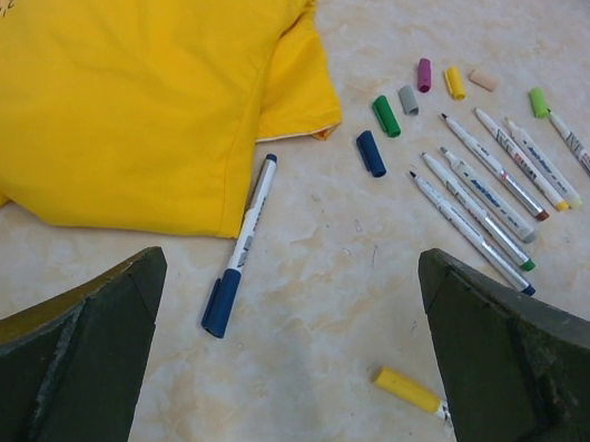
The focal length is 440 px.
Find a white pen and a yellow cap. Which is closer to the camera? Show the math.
White pen: at (525, 198), depth ≈ 39.2 cm
Yellow cap: at (390, 381), depth ≈ 26.4 cm
Depths: 26.4 < 39.2
Closer: yellow cap
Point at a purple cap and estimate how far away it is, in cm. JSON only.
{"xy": [424, 65], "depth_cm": 45.1}
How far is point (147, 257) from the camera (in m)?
0.135
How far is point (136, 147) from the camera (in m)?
0.263
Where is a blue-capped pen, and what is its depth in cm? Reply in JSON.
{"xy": [214, 321], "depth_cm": 25.1}
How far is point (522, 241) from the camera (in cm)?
37.4
